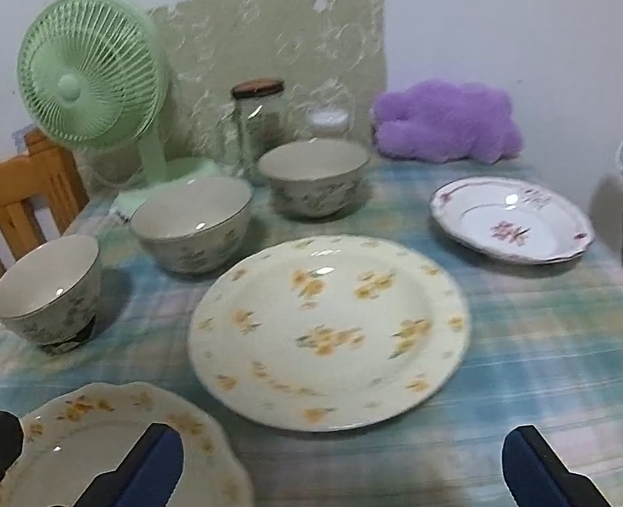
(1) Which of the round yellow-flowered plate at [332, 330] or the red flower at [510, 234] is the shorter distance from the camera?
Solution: the round yellow-flowered plate
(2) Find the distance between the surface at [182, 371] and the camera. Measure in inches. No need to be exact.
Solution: 12 inches
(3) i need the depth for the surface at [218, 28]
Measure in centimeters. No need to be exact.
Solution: 59 centimeters
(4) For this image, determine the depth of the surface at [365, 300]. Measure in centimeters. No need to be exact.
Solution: 35 centimeters
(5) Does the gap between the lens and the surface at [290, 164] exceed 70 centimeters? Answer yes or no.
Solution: no
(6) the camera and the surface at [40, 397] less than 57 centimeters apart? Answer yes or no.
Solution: yes
